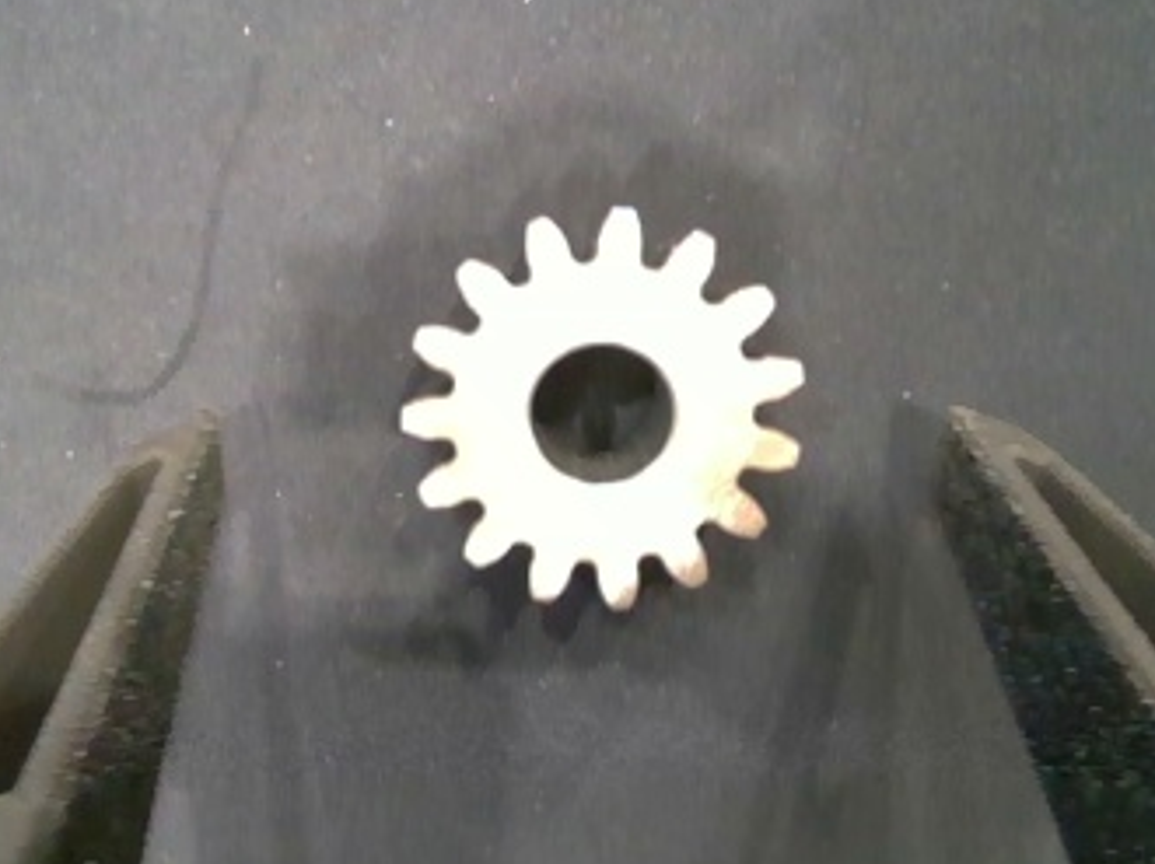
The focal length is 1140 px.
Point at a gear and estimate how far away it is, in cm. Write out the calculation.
Position in the image: (603, 302)
Opposite edges: (476, 263), (704, 523)
Span in pixels = sqrt((704 - 476)^2 + (523 - 263)^2) = 346 px
Physical span: about 3.6 cm
Distance from the camera = focal length * physical span / span in pixels = 1140 * 3.6 / 346 = 11.9 cm
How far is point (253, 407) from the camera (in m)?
0.146
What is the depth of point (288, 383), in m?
0.145
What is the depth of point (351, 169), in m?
0.139
